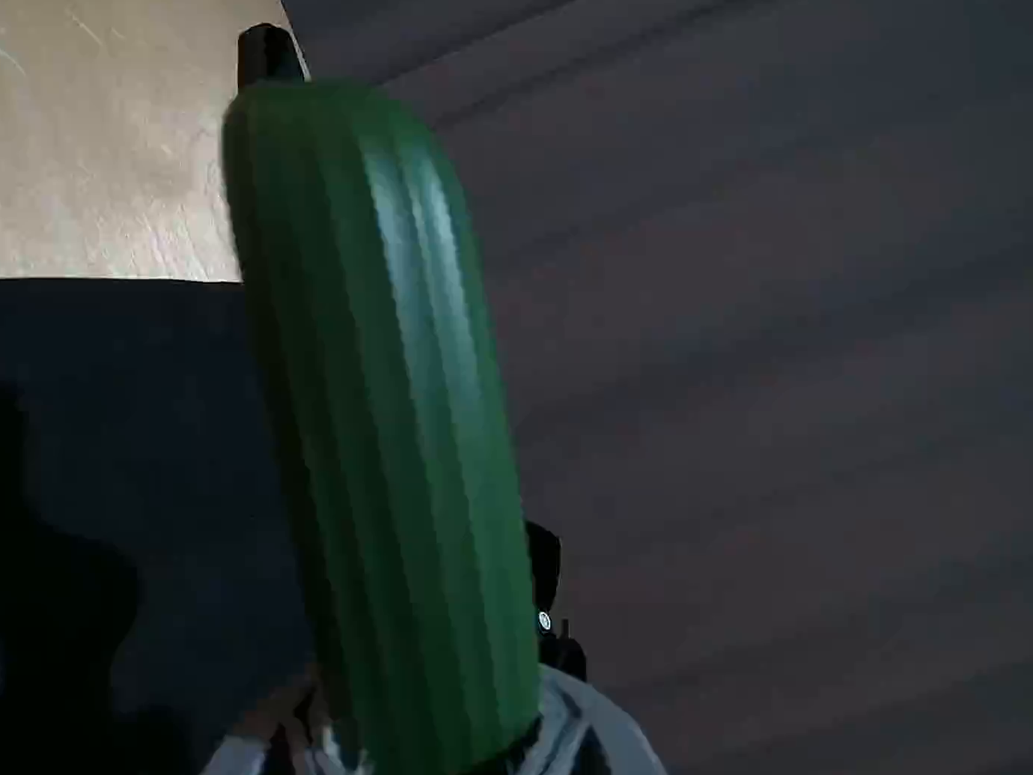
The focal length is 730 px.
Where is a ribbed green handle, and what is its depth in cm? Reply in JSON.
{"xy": [343, 193], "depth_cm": 7.7}
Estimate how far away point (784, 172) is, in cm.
91.5
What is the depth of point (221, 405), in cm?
19.0
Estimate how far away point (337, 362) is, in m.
0.080
